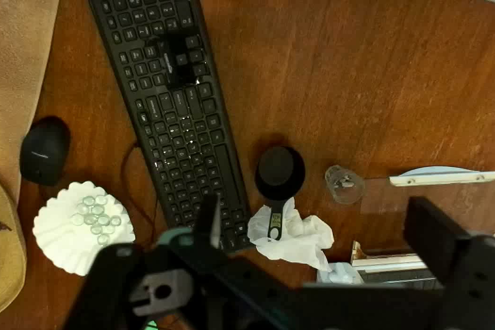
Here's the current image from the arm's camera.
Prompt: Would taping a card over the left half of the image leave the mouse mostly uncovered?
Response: no

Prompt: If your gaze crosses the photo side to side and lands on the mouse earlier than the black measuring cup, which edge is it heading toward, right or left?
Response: right

